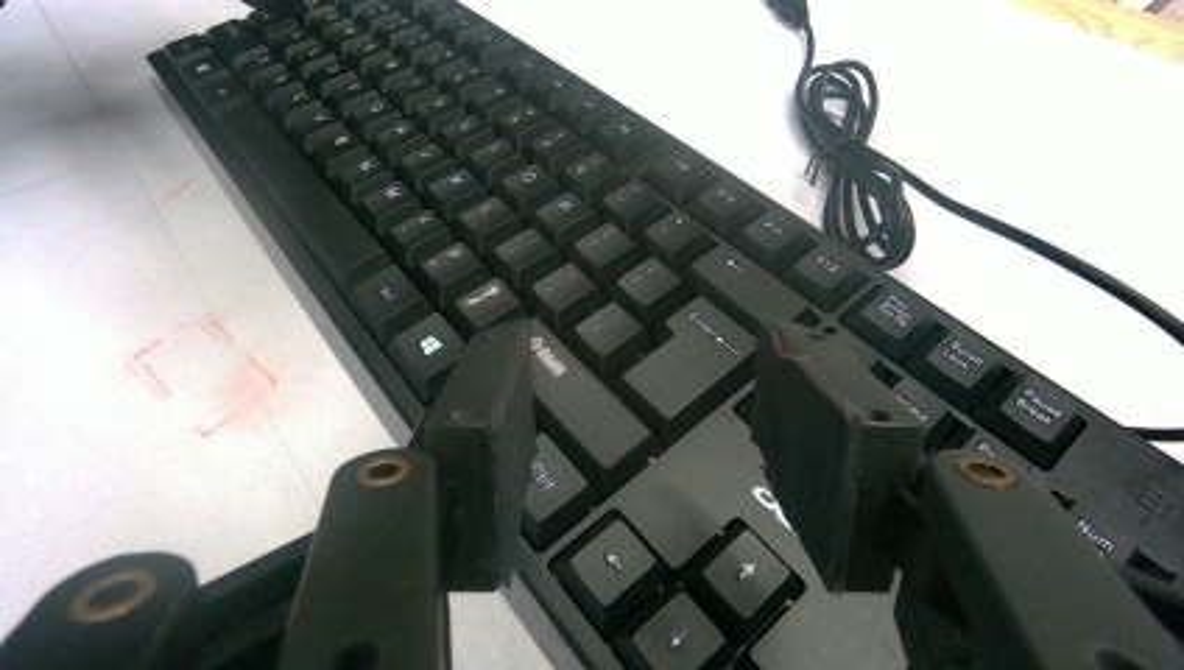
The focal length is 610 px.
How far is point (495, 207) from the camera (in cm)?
18.7
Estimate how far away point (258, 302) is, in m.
0.194
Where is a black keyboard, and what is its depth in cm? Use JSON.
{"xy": [470, 196], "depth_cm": 19.2}
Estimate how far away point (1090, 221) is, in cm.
21.2
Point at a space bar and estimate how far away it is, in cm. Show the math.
Location: (342, 247)
Endpoints: (279, 208), (319, 178)
Size in the image = sqrt((319 - 279)**2 + (208 - 178)**2) = 50 px
Real size ~ 1.6 cm
Depth = focal length * real size / size in the image = 610 * 1.6 / 50 = 19.5 cm
